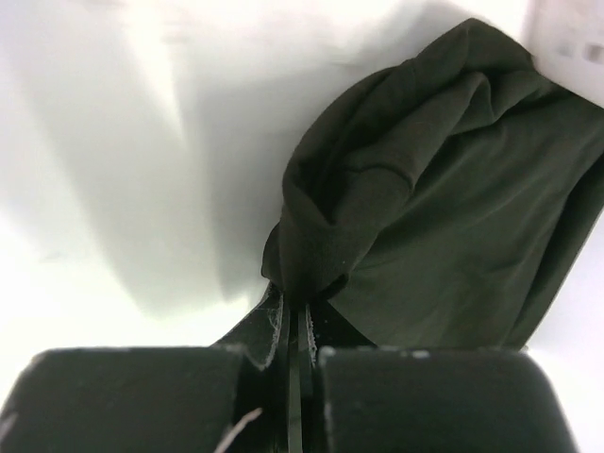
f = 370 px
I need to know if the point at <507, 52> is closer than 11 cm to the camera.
No.
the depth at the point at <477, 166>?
Measured from the camera, the point at <477, 166> is 19.1 cm away.
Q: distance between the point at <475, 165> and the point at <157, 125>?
The straight-line distance between the point at <475, 165> and the point at <157, 125> is 15.7 cm.
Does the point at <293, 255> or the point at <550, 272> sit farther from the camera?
Seen from the camera, of the point at <293, 255> and the point at <550, 272> the further one is the point at <550, 272>.
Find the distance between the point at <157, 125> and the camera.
The z-distance from the camera to the point at <157, 125> is 10.3 cm.
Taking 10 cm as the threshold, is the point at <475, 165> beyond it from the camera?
Yes.
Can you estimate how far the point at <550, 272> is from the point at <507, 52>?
Taking depth into account, the point at <507, 52> and the point at <550, 272> are 22.0 cm apart.
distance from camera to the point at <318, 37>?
The z-distance from the camera to the point at <318, 37> is 11.7 cm.
